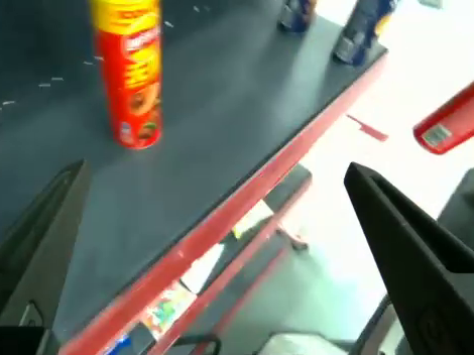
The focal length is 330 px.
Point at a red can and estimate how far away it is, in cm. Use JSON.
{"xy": [127, 21], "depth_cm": 31.1}
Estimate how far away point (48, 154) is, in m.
0.444
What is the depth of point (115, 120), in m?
0.424
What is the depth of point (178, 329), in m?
0.727
